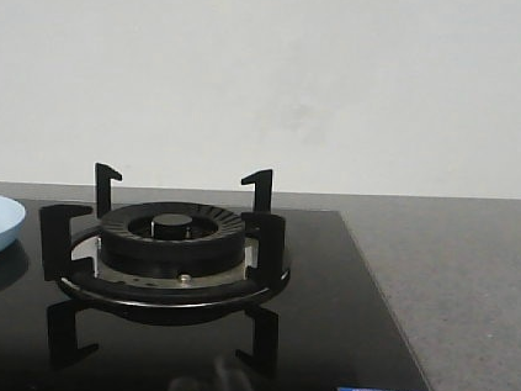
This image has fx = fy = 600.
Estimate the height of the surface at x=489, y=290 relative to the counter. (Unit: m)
About 0.000 meters
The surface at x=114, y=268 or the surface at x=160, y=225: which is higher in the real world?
The surface at x=160, y=225
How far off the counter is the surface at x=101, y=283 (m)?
About 0.017 meters
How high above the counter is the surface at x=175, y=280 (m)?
About 0.015 meters
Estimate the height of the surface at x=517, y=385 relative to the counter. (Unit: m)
About 0.000 meters
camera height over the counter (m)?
About 0.169 meters
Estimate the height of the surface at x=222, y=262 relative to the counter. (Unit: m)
About 0.023 meters
